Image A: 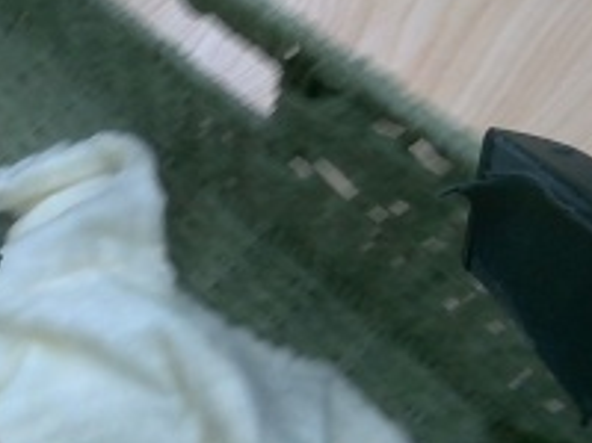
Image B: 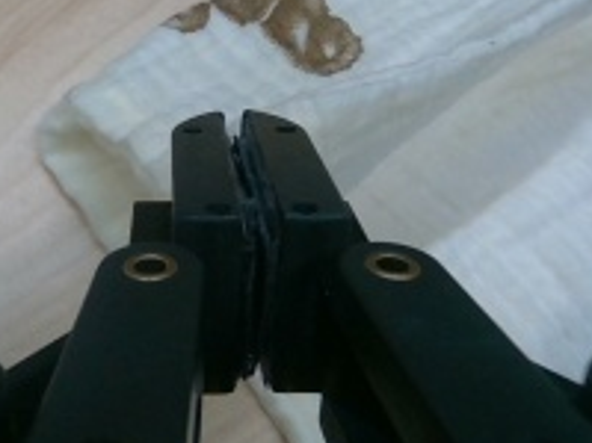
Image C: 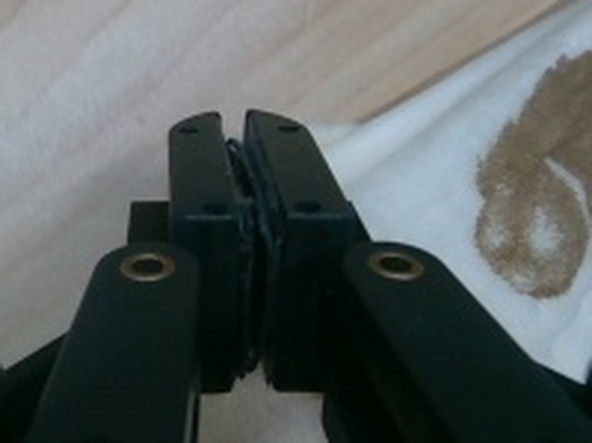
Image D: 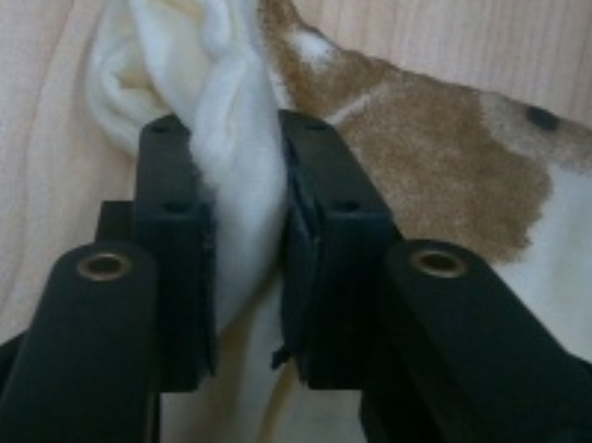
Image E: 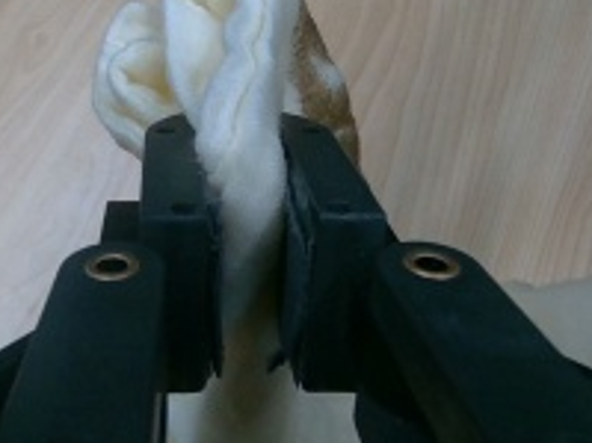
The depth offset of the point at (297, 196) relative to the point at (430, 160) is -238mm.
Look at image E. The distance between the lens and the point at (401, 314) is 70mm.
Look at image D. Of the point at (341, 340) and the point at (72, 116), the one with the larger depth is the point at (72, 116).
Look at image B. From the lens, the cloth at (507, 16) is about 208mm away.
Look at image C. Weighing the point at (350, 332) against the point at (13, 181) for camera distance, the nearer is the point at (350, 332).
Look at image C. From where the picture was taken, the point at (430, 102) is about 139mm away.
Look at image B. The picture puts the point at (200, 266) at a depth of 76mm.
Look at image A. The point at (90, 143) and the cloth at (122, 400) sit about 92mm from each other.
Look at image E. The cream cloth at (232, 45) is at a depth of 100mm.
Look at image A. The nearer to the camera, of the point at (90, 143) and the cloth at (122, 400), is the cloth at (122, 400).
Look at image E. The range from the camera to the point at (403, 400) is 73mm.
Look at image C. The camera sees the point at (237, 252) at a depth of 83mm.
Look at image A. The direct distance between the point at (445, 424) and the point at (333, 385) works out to 39mm.
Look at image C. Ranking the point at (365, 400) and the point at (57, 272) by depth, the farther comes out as the point at (57, 272).
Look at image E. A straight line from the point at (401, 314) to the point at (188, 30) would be 59mm long.
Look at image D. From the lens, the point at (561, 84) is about 134mm away.
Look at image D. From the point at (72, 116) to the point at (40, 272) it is 29mm.
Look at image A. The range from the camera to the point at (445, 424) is 230mm.
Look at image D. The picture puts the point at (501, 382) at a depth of 61mm.
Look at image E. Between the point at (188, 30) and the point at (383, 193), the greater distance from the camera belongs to the point at (383, 193).
